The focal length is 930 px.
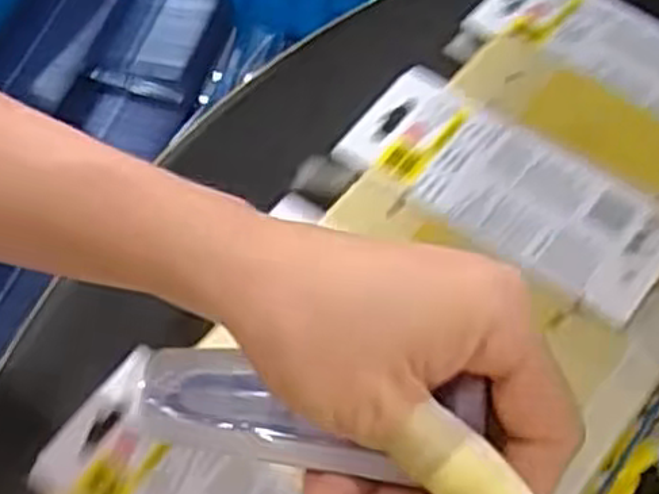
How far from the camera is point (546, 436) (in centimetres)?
26.2

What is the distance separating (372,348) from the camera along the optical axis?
10.11 inches

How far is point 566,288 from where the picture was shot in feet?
1.511

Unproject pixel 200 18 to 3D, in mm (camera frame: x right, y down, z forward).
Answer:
(-116, -206, 829)

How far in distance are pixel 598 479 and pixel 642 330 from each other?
0.073 m

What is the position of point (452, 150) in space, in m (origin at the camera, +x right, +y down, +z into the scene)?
(0.061, -0.050, 0.499)

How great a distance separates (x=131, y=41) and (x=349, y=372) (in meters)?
0.673

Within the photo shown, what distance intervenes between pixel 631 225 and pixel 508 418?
24.7 centimetres

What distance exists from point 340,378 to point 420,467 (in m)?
0.031

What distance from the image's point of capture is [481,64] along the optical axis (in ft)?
1.783

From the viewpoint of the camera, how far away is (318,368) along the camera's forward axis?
0.261 metres

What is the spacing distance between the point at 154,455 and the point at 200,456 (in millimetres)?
20

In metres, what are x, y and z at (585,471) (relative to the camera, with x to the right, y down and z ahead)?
(0.107, 0.096, 0.426)

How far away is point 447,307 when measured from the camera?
0.257 metres

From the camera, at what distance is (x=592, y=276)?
467mm

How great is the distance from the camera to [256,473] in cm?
39.9

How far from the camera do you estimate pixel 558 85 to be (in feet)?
1.760
